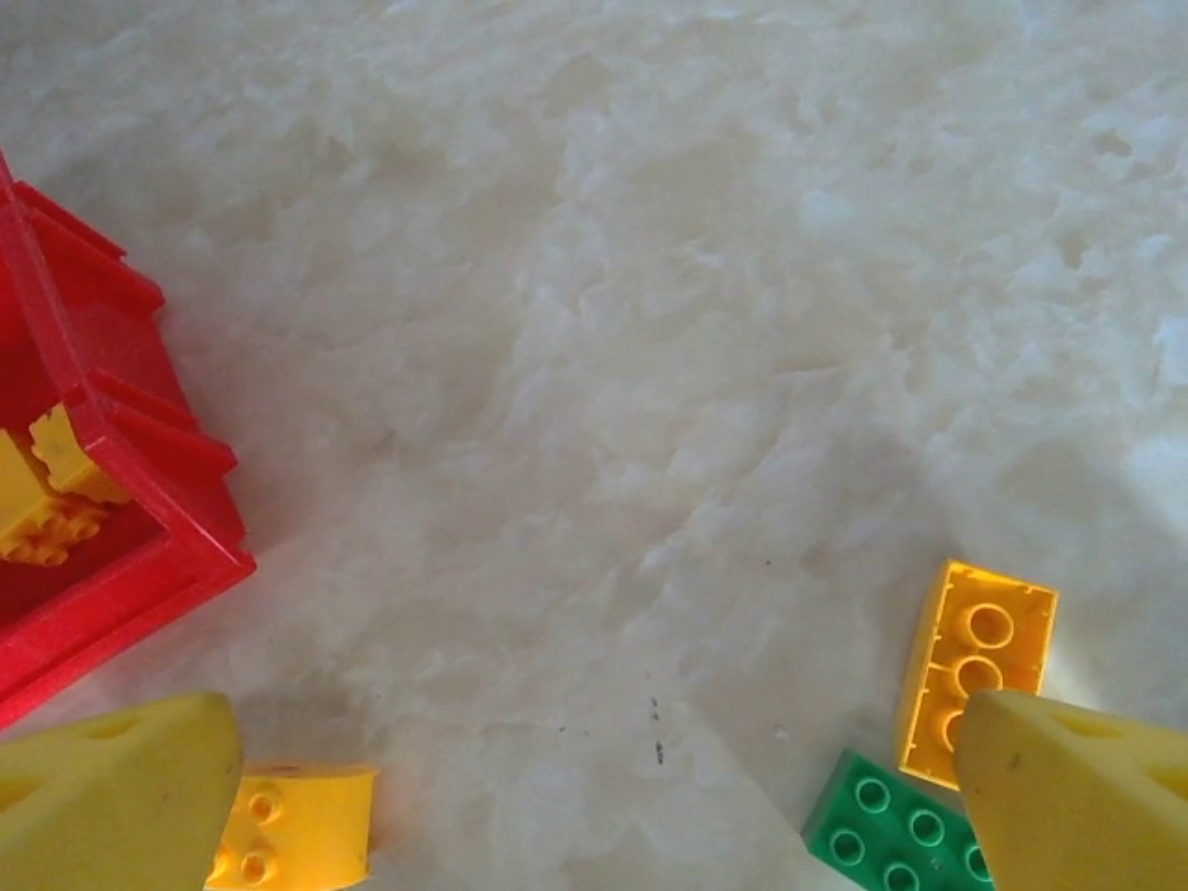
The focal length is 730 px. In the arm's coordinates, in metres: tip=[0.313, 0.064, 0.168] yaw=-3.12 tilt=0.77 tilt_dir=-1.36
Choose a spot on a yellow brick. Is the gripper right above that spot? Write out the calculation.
Yellow brick: pixel (984, 632)
Where the gripper would land: (684, 698)
Error right in the image ≈ 0.092 m
Error up in the image ≈ 0.019 m
Image right, in the arm's axes = (cos(yaw), sin(yaw)) = (cos(-3.12), sin(-3.12)) = (-1.000, -0.022)
Image up, in the arm's axes = (-sin(yaw), cos(yaw)) = (0.022, -1.000)
Move = error right × image right + error up × image up = 0.092 × (-1.000, -0.022) + 0.019 × (0.022, -1.000) = (-0.092, -0.021) m
Goal = tip + move = (0.313, 0.064) + (-0.092, -0.021) = (0.221, 0.043) m
Distance to move = √((-0.092)² + (-0.021)²) = 0.094 m
Lined up (within 0.02 m)? 0.094 ≥ 0.02, so no
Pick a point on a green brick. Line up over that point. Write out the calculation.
Green brick: pixel (893, 839)
Where the gripper would land: (684, 698)
Error right in the image ≈ 0.058 m
Error up in the image ≈ -0.038 m
Image right, in the arm's axes = (cos(yaw), sin(yaw)) = (cos(-3.12), sin(-3.12)) = (-1.000, -0.022)
Image up, in the arm's axes = (-sin(yaw), cos(yaw)) = (0.022, -1.000)
Move = error right × image right + error up × image up = 0.058 × (-1.000, -0.022) + (-0.038) × (0.022, -1.000) = (-0.059, 0.037) m
Goal = tip + move = (0.313, 0.064) + (-0.059, 0.037) = (0.254, 0.101) m
Distance to move = √((-0.059)² + 0.037²) = 0.070 m
Lined up before the move (within 0.02 m)? 0.070 ≥ 0.02, so no
